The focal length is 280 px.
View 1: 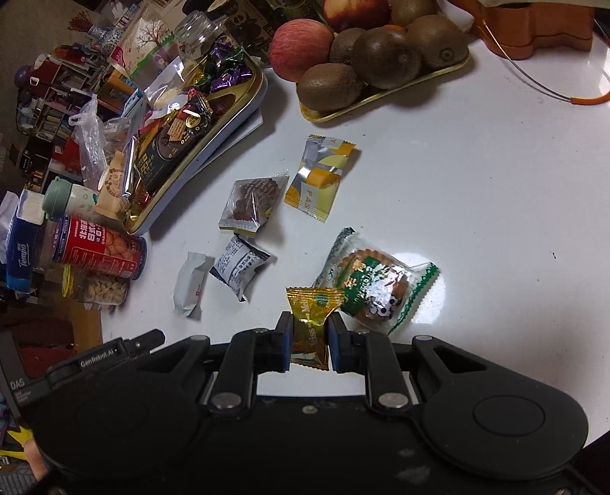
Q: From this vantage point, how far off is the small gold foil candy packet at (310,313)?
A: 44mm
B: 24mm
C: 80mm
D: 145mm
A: D
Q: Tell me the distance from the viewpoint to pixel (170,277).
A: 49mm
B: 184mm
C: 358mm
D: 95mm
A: C
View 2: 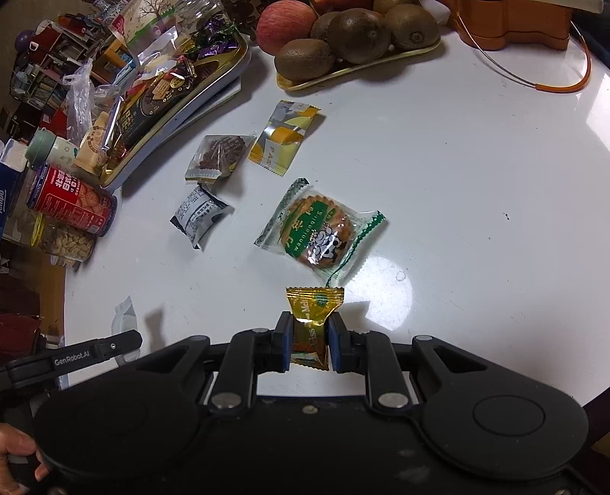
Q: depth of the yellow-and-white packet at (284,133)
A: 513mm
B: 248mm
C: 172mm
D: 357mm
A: B
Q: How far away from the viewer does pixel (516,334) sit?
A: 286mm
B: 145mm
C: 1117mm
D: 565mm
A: B
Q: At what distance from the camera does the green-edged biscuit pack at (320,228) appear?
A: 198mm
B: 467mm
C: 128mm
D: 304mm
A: A
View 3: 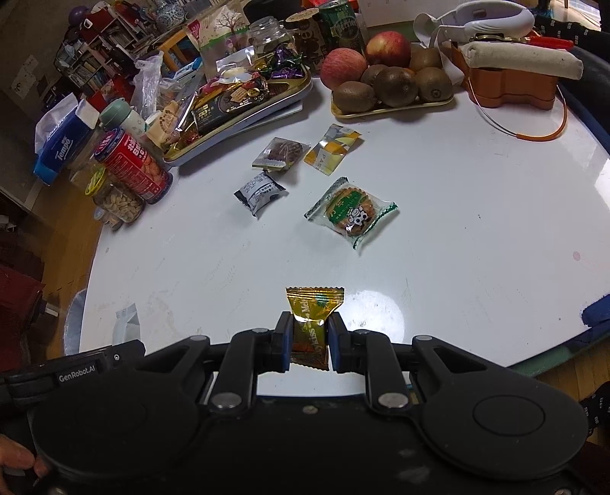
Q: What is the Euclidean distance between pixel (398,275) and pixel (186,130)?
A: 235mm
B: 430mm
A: B
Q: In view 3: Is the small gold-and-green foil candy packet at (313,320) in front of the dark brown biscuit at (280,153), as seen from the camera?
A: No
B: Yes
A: B
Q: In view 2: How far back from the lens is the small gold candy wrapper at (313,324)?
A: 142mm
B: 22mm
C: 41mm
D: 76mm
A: A
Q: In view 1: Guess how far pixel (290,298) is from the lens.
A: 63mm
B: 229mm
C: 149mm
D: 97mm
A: C
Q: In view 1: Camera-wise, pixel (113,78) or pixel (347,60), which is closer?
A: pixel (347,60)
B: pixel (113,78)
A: A
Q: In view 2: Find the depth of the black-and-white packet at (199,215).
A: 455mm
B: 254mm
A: B
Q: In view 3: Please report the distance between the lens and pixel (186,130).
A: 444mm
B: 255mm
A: A
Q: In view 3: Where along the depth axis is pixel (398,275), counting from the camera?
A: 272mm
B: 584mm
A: A
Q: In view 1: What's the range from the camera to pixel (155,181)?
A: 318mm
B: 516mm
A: A
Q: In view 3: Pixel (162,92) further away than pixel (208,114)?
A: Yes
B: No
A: A
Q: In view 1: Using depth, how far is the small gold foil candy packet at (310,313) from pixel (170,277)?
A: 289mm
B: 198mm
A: A
